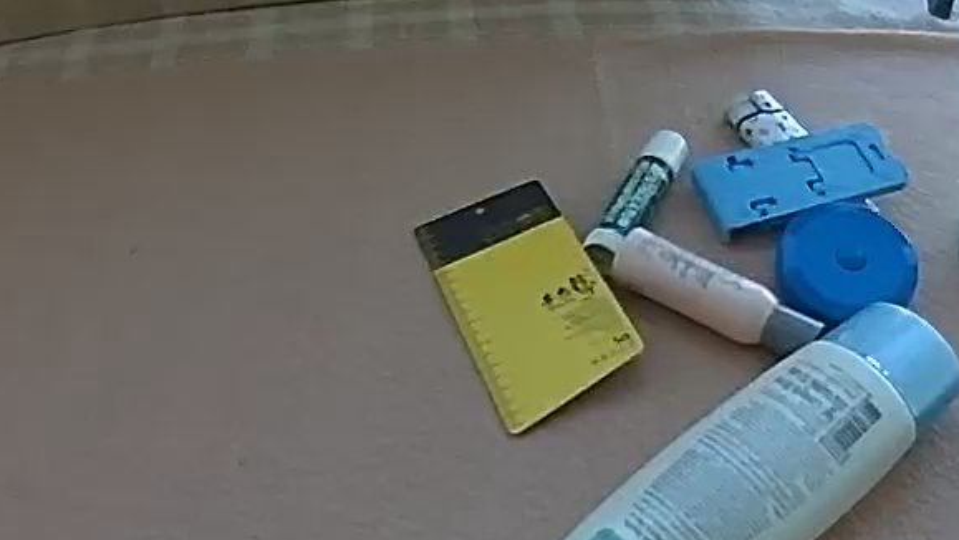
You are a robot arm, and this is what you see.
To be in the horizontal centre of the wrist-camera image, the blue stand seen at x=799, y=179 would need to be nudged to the left.
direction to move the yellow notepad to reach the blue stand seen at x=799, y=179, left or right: right
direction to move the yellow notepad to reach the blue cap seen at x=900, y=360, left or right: right
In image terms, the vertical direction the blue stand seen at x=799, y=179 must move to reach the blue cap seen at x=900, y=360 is down.
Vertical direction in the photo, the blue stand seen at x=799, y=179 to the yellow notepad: down.
